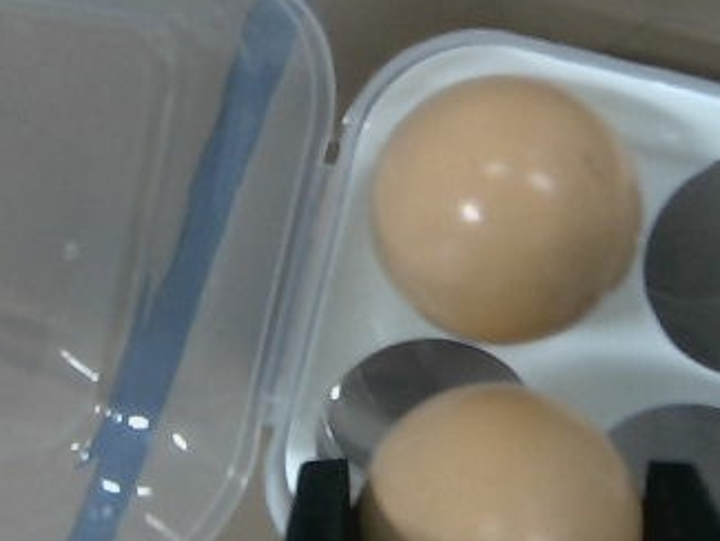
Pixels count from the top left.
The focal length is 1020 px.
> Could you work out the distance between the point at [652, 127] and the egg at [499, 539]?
~0.076 m
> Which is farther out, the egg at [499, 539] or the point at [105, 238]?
The point at [105, 238]
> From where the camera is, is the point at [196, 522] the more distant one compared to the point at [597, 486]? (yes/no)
Yes
